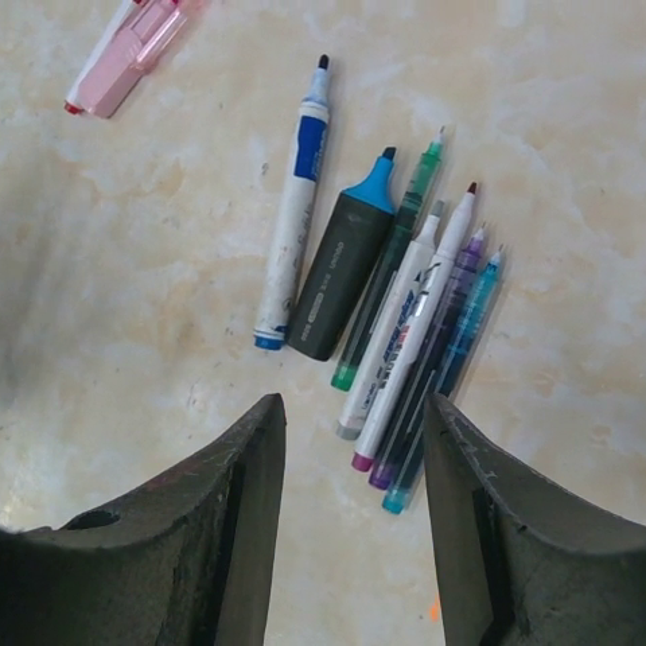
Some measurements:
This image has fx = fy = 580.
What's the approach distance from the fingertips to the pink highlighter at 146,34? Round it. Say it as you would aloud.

twenty-three centimetres

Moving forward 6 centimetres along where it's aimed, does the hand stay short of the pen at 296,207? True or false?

true

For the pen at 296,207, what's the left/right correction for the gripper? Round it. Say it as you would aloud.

left: three centimetres

